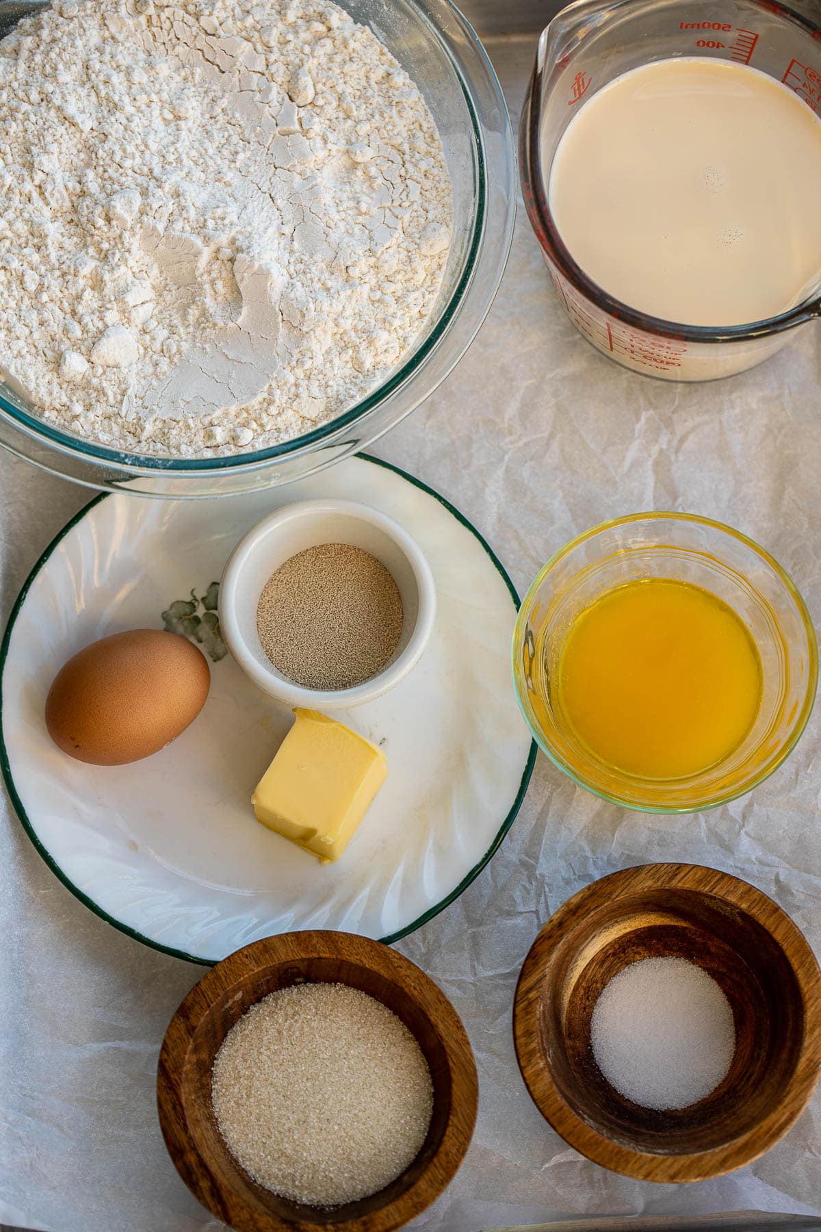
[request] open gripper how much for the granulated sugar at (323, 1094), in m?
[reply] ~0.071 meters
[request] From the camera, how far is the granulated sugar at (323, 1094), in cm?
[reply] ~46.6 centimeters
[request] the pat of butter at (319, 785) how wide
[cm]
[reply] ~3.6 centimeters
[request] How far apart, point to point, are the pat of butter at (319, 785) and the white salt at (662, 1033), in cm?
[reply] ~14.0 centimeters
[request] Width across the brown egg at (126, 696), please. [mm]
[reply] ~41 millimeters
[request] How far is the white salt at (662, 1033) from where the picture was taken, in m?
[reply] ~0.481 meters
